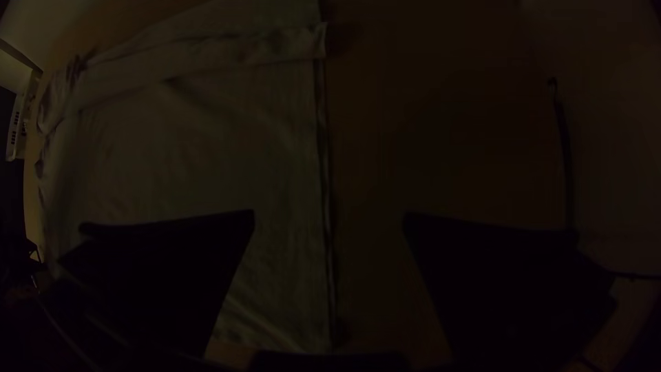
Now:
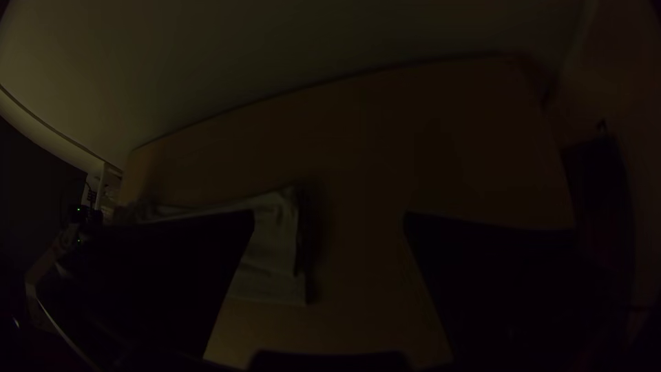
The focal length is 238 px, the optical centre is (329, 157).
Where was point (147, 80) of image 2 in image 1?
out of view
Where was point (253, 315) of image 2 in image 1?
[136, 160]
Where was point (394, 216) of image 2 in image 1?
[339, 12]
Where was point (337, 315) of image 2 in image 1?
[249, 137]
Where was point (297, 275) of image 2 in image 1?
[200, 83]
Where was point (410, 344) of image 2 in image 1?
[365, 191]
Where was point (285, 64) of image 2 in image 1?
out of view
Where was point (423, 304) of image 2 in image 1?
[381, 120]
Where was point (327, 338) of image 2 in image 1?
[231, 181]
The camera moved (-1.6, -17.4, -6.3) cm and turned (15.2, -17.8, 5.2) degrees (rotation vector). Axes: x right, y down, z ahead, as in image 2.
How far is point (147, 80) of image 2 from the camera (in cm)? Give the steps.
Match in image 1: out of view, so can't triangulate
Estimated depth ≈ 41.3 cm
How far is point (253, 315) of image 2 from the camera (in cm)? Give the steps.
Match in image 1: (136, 160)
Lens distortion: too large to triangulate
Estimated depth ≈ 30.2 cm
